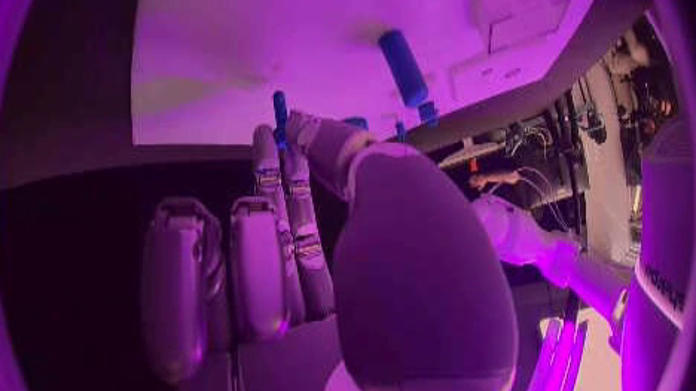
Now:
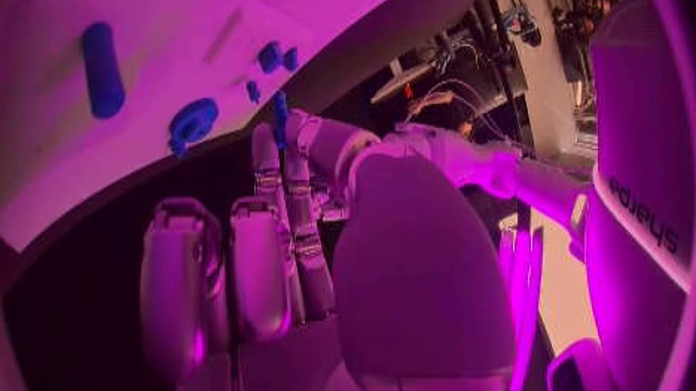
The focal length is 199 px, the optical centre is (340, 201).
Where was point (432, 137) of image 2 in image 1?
[510, 213]
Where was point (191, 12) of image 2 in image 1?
[416, 56]
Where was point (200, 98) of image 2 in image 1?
[362, 115]
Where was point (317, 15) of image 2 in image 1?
[463, 92]
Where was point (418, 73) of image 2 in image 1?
[487, 150]
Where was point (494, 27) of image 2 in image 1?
[566, 119]
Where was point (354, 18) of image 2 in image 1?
[478, 99]
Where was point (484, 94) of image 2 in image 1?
[551, 184]
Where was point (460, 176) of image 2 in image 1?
[524, 255]
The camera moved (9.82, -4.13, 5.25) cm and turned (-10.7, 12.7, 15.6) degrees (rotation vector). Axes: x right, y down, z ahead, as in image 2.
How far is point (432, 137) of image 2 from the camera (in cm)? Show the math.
In image 1: (510, 213)
Lens distortion: too large to triangulate
Depth ≈ 37.1 cm
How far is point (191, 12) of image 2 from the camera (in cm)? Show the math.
In image 1: (416, 56)
Lens distortion: too large to triangulate
Depth ≈ 8.5 cm
